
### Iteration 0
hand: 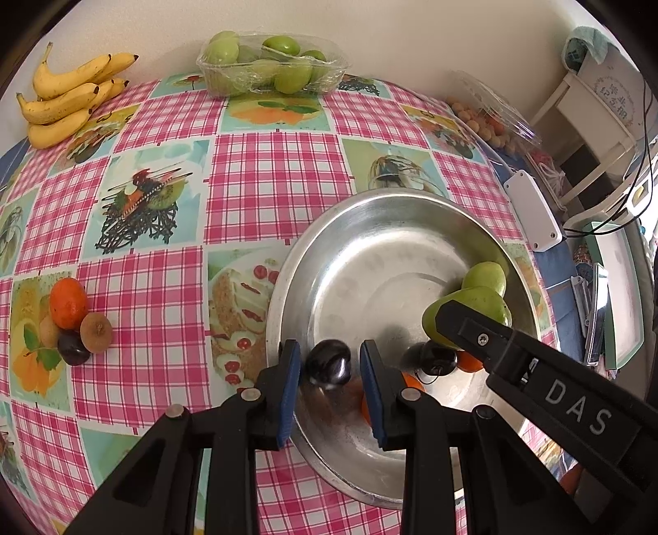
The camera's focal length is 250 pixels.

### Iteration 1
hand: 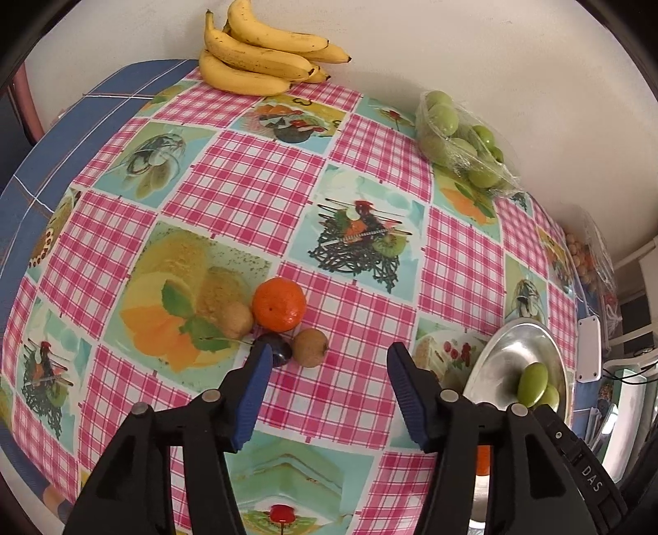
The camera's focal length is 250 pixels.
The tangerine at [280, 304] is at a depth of 0.159 metres.
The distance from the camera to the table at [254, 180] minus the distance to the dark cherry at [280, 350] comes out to 0.060 metres.
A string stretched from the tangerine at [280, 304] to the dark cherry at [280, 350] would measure 0.030 metres.
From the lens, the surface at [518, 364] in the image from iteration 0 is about 0.053 metres away.
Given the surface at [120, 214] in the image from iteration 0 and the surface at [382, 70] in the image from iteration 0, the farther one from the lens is the surface at [382, 70] in the image from iteration 0.
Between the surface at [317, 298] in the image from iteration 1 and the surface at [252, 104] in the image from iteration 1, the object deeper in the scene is the surface at [252, 104] in the image from iteration 1.
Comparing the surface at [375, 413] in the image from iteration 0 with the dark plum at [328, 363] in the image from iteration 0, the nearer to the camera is the surface at [375, 413] in the image from iteration 0.
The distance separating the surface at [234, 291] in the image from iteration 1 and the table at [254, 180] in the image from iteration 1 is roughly 0.110 metres.
